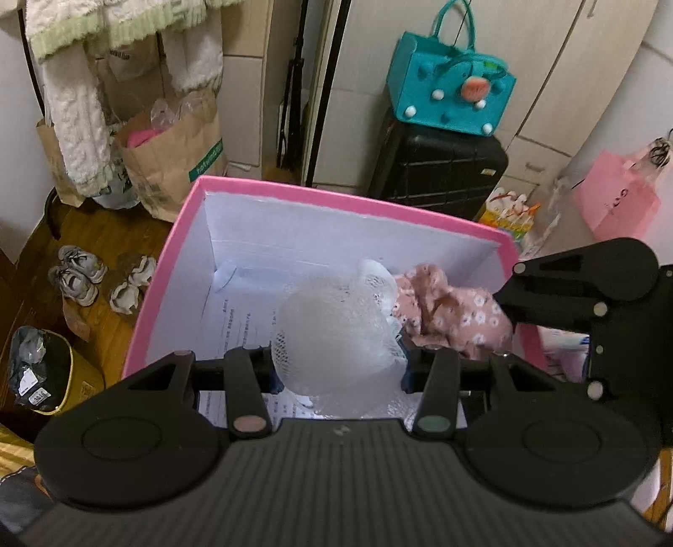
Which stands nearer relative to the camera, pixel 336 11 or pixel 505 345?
pixel 505 345

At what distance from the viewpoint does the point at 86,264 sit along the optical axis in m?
0.816

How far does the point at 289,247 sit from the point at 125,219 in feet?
3.701

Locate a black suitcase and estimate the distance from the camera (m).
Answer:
[438,168], 0.772 m

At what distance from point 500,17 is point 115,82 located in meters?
1.222

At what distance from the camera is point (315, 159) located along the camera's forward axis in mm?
788

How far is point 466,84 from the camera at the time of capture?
23.48 inches

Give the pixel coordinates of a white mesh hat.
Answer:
[332,333]

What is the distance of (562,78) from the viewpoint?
706mm

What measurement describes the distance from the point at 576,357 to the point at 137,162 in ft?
3.041

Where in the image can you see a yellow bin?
(46,370)

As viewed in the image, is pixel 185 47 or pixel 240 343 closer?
pixel 240 343

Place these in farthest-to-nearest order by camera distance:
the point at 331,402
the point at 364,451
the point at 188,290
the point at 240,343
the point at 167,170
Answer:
the point at 167,170, the point at 240,343, the point at 188,290, the point at 331,402, the point at 364,451

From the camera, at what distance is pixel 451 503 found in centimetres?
3.6

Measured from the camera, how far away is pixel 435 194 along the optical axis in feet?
2.789

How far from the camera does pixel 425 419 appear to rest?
0.207 ft

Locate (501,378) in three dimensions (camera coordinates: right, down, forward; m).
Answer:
(0.046, 0.034, 0.077)

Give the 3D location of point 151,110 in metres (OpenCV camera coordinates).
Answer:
(-0.537, -0.425, 0.703)

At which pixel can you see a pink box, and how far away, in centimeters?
[337,198], 17.9 centimeters

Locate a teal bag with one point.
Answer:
[450,93]

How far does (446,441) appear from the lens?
0.179ft

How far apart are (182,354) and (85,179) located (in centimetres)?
64.2
